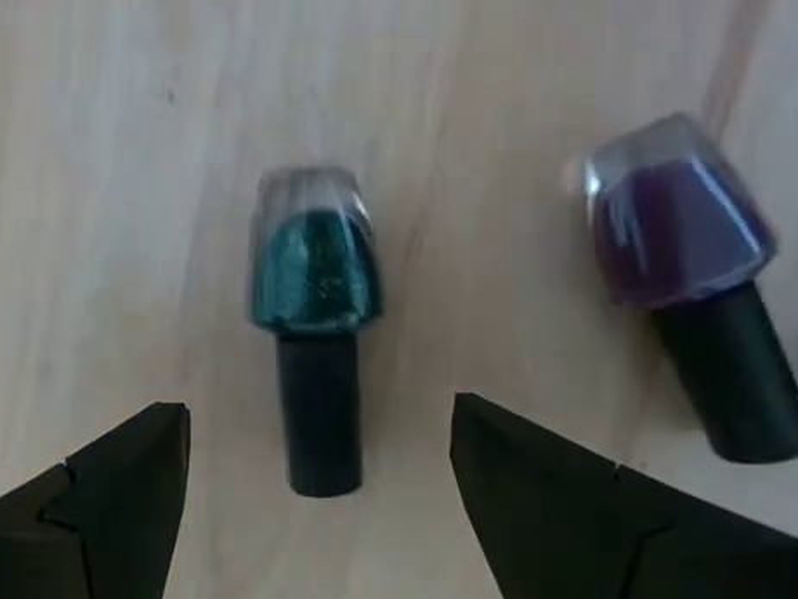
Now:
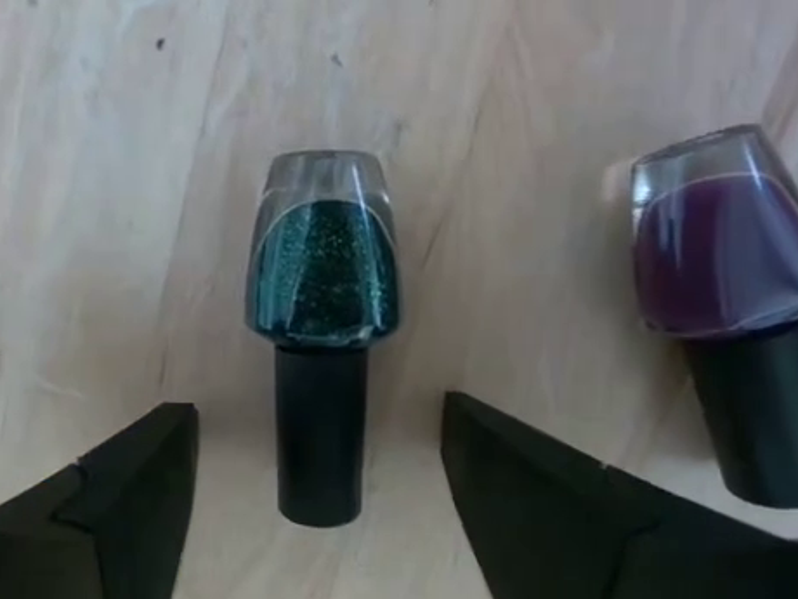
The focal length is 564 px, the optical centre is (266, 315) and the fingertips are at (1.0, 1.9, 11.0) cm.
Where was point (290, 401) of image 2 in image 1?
[291, 385]
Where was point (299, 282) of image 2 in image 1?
[290, 280]
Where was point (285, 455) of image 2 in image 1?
[291, 434]
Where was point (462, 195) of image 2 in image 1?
[435, 197]
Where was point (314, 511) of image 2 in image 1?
[320, 482]
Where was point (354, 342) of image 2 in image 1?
[343, 329]
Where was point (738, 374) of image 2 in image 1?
[703, 336]
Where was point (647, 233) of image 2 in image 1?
[603, 217]
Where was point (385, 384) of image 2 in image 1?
[382, 371]
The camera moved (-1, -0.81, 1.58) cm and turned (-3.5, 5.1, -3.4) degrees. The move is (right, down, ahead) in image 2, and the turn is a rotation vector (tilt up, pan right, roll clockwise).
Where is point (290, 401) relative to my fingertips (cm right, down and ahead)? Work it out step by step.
In image 1: (291, 385)
Lens distortion: small
With the camera's turn undone = (291, 385) rotated by (3.5, -5.1, 3.4) degrees = (238, 350)
Shift in x = 238 - 290 = -52 px
Pixels from centre = 238 - 266 = -28 px
Depth = (focal length * move right - pixels from centre * move ahead) / shift = (564 * (-1) - (-28) * 1.58) / (-52) = (-564 - (-44.24)) / (-52) = -519.76 / (-52) = 10.0 cm
Right of the camera = (x - centre x) * depth / focal length = (290 - 266) * 10.0 / 564 = 0.4 cm
Down from the camera = (y - centre y) * depth / focal length = (401 - 315) * 10.0 / 564 = 1.5 cm
From the fingertips = (right, down, depth) - fingertips = (0.4, 1.5, 10.0) - (1.0, 1.9, 11.0) = (-0.6, -0.4, -1.0) cm
Between the fingers? yes
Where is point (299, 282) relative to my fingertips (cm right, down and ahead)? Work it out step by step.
In image 1: (290, 280)
Lens distortion: small
With the camera's turn undone = (290, 280) rotated by (3.5, -5.1, 3.4) degrees = (243, 245)
Shift in x = 243 - 299 = -56 px
Pixels from centre = 243 - 266 = -23 px
Depth = (focal length * move right - pixels from centre * move ahead) / shift = (564 * (-1) - (-23) * 1.58) / (-56) = (-564 - (-36.34)) / (-56) = -527.66 / (-56) = 9.4 cm
Right of the camera = (x - centre x) * depth / focal length = (299 - 266) * 9.4 / 564 = 0.5 cm
Down from the camera = (y - centre y) * depth / focal length = (282 - 315) * 9.4 / 564 = -0.5 cm
From the fingertips = (right, down, depth) - fingertips = (0.5, -0.5, 9.4) - (1.0, 1.9, 11.0) = (-0.5, -2.4, -1.6) cm
Between the fingers? no
